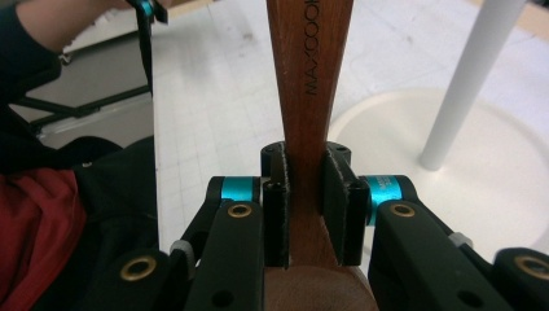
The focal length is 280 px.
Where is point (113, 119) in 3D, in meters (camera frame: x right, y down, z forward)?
(-0.833, -0.183, 1.450)

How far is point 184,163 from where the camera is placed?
0.324 m

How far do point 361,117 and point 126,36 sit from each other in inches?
86.49

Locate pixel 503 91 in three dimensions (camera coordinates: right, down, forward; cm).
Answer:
(25.4, -7.1, 31.0)

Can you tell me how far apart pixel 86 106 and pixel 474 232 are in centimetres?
175.4

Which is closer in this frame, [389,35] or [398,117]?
[398,117]

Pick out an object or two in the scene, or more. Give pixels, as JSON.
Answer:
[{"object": "handle", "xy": [312, 71]}]

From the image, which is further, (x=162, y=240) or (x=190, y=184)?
(x=190, y=184)

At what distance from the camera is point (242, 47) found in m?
0.459

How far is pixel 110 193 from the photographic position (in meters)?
0.426

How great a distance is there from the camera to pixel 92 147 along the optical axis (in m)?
0.562

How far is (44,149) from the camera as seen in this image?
49.9 cm

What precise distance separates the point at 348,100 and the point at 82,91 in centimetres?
181.7

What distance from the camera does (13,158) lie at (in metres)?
0.431

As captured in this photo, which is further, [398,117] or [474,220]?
[398,117]

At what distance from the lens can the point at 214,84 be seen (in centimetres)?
40.9

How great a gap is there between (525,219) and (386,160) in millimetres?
110

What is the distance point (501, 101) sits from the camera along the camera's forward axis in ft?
0.987
